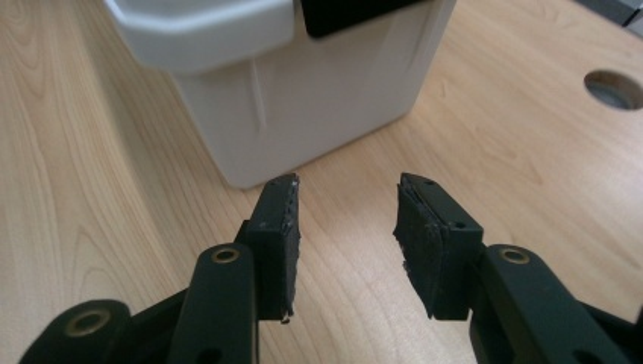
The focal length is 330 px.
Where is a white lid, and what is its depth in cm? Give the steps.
Position in the image: (185, 35)
Edge pixels: (122, 36), (291, 36)
Size in the image = 291 − 122 = 169 px
Actual size ≈ 6.0 cm
Distance = focal length × actual size ÷ size in the image = 330 × 6.0 ÷ 169 = 11.7 cm
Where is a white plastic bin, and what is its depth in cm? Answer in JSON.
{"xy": [287, 94], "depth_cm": 16.2}
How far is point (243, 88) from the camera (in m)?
0.142
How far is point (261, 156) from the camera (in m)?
0.192
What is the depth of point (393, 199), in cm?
22.6
